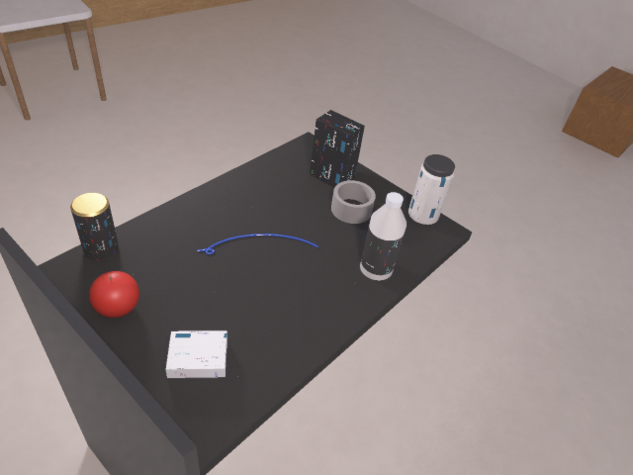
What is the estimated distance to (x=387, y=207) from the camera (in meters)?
0.957

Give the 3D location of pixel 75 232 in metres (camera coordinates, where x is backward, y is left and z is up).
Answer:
(-2.055, 0.944, 0.021)

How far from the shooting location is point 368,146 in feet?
8.822

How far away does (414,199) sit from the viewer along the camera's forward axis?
116.5 cm

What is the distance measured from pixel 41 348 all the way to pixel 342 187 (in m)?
1.154

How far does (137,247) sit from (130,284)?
0.166 meters

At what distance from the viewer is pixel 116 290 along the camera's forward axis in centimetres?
88.3

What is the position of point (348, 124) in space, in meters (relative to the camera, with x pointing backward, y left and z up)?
(-1.171, -0.072, 0.253)

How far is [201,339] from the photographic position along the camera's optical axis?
881 millimetres

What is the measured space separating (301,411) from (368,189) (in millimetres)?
787

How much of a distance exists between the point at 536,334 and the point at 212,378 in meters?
1.444

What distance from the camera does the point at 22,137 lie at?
96.70 inches

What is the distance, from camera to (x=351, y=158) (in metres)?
1.203

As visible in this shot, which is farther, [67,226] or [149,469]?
[67,226]

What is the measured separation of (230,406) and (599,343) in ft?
5.262

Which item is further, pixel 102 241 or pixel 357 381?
pixel 357 381

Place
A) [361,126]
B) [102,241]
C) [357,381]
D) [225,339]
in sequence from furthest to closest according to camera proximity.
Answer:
[357,381] > [361,126] > [102,241] > [225,339]

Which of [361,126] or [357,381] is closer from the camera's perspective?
[361,126]

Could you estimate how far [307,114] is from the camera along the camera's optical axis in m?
2.857

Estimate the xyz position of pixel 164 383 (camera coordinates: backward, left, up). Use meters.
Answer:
(-0.847, 0.245, -0.236)

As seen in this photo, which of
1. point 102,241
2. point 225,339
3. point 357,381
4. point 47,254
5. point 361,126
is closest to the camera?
point 225,339

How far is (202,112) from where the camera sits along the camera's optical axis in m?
2.765

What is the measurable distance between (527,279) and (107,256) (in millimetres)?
1679
